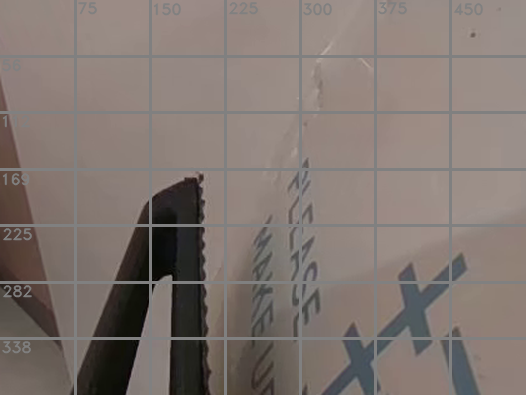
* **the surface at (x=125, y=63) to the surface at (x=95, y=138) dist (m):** 0.09
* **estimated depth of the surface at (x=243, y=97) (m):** 0.40
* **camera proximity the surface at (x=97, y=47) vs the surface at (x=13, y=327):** surface at (x=97, y=47)
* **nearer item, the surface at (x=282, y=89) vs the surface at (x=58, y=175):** surface at (x=282, y=89)
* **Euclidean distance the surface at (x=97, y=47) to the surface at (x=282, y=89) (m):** 0.14
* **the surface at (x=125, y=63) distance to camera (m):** 0.45
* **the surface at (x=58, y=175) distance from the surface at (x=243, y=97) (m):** 0.25
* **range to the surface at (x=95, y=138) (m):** 0.52
